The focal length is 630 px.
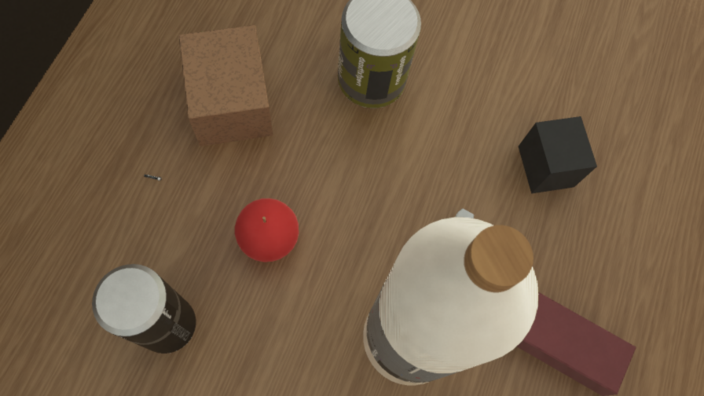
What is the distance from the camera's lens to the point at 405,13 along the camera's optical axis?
1.912 feet

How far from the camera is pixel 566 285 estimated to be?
619 millimetres

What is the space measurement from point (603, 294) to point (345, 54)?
34.3 cm

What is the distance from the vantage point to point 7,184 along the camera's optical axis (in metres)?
0.621

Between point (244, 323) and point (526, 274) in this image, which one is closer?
point (526, 274)

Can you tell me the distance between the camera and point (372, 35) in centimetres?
57.3

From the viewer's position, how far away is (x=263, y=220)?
1.835ft

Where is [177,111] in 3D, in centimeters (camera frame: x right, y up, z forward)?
(-18.1, 9.0, 65.7)

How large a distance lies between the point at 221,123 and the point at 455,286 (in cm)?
35.3

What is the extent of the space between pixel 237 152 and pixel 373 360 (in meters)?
0.250

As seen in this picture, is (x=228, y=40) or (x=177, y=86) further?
(x=177, y=86)

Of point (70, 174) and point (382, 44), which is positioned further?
point (70, 174)

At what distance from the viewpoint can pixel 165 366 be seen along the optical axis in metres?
0.572

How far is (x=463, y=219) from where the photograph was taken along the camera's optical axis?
0.382 m

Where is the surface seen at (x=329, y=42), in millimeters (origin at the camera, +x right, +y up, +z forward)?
(-25, 171, 696)

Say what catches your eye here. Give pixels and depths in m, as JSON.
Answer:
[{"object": "block", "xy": [556, 155], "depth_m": 0.602}, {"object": "box", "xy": [225, 86], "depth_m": 0.598}, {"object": "can", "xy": [143, 309], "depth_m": 0.457}]

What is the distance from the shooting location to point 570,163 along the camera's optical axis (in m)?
0.600

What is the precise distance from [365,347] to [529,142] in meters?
0.261
